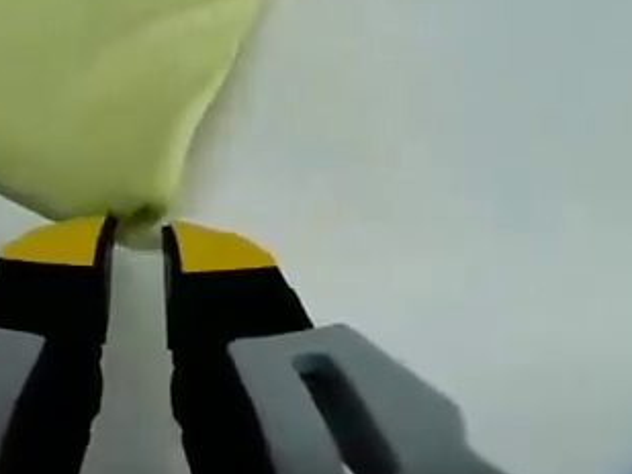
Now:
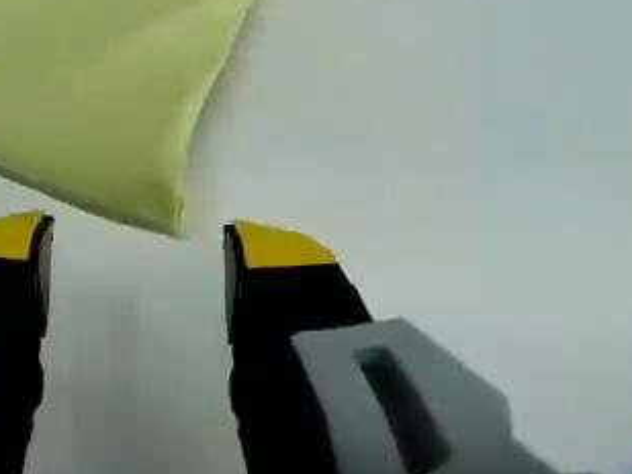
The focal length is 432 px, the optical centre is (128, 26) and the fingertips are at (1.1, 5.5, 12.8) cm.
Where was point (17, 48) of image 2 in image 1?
out of view
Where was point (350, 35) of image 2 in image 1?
[352, 53]
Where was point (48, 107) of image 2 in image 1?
[29, 106]
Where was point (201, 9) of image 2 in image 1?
[200, 17]
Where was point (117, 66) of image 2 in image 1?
[108, 68]
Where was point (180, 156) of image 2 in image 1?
[176, 166]
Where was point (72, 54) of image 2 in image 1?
[58, 52]
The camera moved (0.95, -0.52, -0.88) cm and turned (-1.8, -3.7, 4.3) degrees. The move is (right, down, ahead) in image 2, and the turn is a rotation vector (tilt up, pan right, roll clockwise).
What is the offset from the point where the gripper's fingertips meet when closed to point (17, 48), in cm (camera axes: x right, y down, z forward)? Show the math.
In image 1: out of view, so can't triangulate
Estimated depth: about 21.7 cm
Right of the camera = (x - centre x) * depth / focal length = (17 - 128) * 21.7 / 432 = -5.6 cm
Down from the camera = (y - centre y) * depth / focal length = (48 - 26) * 21.7 / 432 = 1.1 cm
From the fingertips = (right, down, depth) - fingertips = (-5.6, 1.1, 21.7) - (1.1, 5.5, 12.8) = (-6.7, -4.4, 8.9) cm
Between the fingers? no
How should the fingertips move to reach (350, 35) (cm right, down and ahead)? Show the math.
In image 1: (352, 53)
Lens distortion: large, but it has little effect on this depth
Corrected for the turn = (352, 53) rotated by (1.8, 3.7, -4.3) degrees = (389, 22)
Shift in x = 389 - 350 = 39 px
Pixels from centre = 389 - 128 = 261 px
Depth = (focal length * move right - pixels from centre * move ahead) / shift = (432 * 0.95 - 261 * (-0.88)) / 39 = (410.4 - (-229.68)) / 39 = 640.08 / 39 = 16.4 cm
Right of the camera: about 9.3 cm
Down from the camera: about 0.4 cm
From the fingertips = (right, down, depth) - fingertips = (9.3, 0.4, 16.4) - (1.1, 5.5, 12.8) = (8.2, -5.1, 3.6) cm
Between the fingers? no
